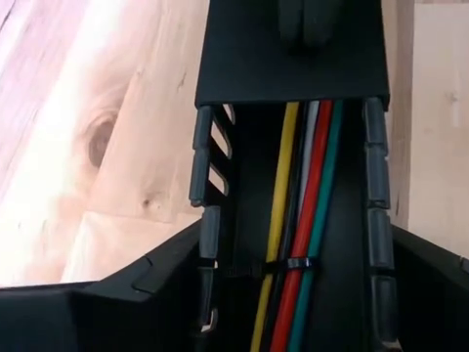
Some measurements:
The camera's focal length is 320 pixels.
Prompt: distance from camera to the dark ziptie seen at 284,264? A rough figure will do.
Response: 4 in.

